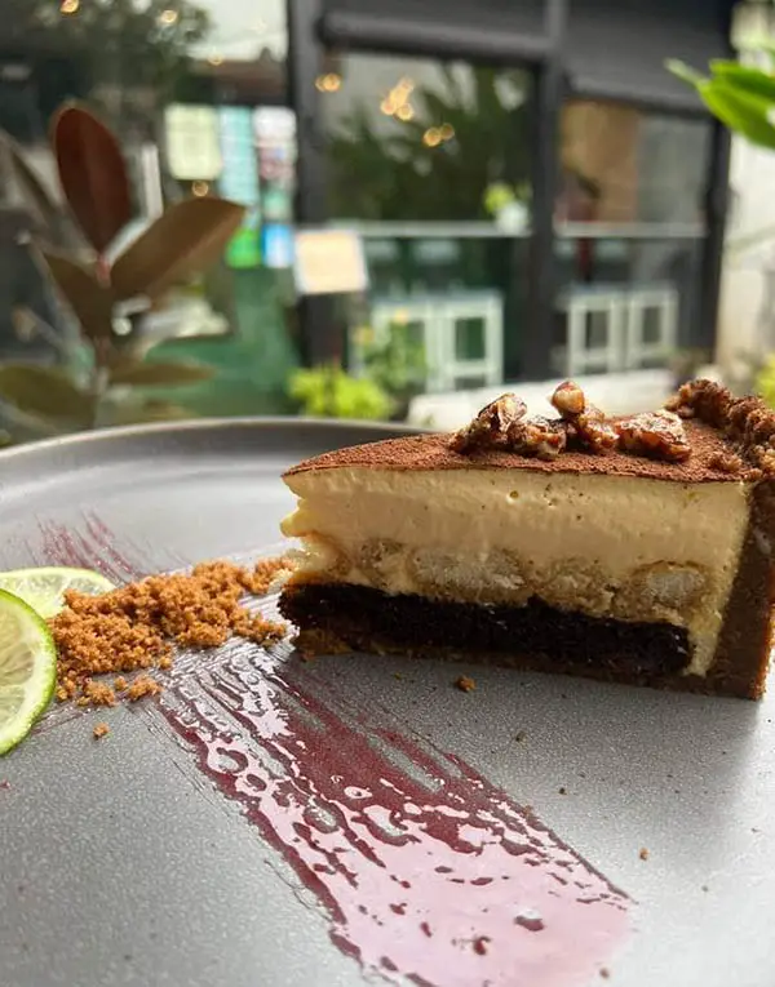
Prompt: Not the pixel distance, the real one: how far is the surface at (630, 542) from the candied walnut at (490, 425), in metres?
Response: approximately 0.039 metres

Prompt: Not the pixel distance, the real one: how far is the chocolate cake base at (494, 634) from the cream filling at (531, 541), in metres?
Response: approximately 0.023 metres

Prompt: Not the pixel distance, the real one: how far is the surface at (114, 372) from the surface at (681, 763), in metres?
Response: approximately 0.227 metres

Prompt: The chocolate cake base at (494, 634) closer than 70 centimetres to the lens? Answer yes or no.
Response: yes

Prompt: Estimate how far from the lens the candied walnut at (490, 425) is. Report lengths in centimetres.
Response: approximately 28.1 centimetres

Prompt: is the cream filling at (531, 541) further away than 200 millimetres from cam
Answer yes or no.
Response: yes

